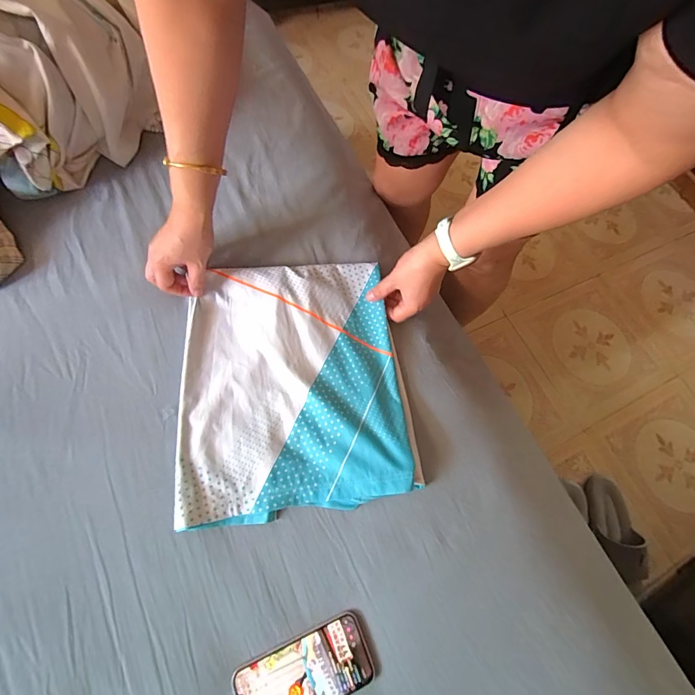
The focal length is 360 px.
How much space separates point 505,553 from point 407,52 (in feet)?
2.190

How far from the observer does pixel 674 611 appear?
85.5cm

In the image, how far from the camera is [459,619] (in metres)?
0.420

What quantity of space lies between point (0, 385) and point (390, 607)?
55.8 cm

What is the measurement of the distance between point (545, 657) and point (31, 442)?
2.175 ft

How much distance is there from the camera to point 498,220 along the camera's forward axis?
39.0 cm

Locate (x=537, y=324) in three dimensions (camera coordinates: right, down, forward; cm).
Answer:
(60.9, -7.4, 115.8)

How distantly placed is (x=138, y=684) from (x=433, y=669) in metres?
0.317

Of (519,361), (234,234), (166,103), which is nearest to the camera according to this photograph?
(166,103)

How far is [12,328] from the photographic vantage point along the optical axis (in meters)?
0.491

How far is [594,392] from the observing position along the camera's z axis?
1079mm

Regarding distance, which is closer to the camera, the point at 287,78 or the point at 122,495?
the point at 122,495

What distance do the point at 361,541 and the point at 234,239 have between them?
48.0 centimetres

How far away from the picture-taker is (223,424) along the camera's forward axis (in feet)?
1.562

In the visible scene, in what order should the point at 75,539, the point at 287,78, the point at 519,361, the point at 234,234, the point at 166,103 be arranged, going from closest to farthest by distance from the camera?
1. the point at 166,103
2. the point at 75,539
3. the point at 234,234
4. the point at 287,78
5. the point at 519,361

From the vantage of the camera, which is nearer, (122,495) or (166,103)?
(166,103)

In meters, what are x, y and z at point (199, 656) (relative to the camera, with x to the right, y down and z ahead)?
(-0.163, 0.340, 0.398)

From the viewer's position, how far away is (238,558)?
43.6 centimetres

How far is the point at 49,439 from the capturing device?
453mm

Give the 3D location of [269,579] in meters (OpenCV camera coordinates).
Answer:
(-0.092, 0.276, 0.429)

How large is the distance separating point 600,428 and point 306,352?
38.78 inches

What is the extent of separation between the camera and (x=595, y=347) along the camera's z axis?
1139mm

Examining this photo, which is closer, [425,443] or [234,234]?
[425,443]
